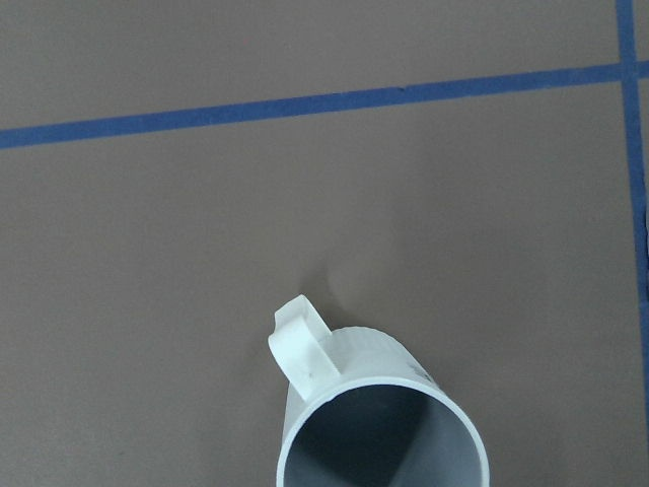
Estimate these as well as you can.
### So how far is the surface at x=545, y=175 from the surface at x=638, y=43? Roughly is fine.
Roughly 94mm

### So how far is the surface at x=446, y=340 from the surface at x=558, y=158? Roughly is fine.
Roughly 124mm

### So how far is the surface at x=120, y=151 from the surface at x=60, y=150? Roughly is fine.
Roughly 32mm

### From the viewpoint of this shot, is the surface at x=558, y=158 under 600mm away? (Y/N)
Y

